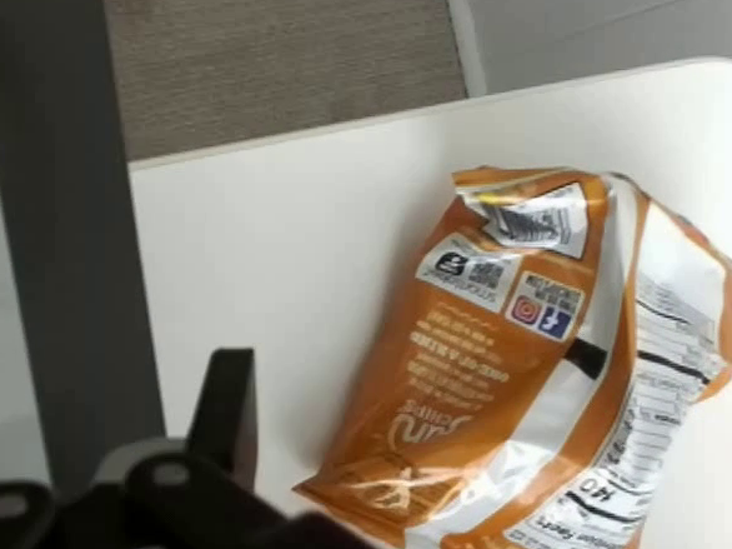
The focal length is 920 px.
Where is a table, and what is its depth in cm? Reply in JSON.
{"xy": [231, 249], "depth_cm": 27.0}
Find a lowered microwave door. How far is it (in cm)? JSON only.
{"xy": [69, 223], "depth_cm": 19.2}
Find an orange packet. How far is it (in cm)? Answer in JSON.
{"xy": [494, 374], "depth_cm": 28.2}
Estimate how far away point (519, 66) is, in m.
1.21
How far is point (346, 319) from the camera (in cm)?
29.0
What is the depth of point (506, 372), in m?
0.28
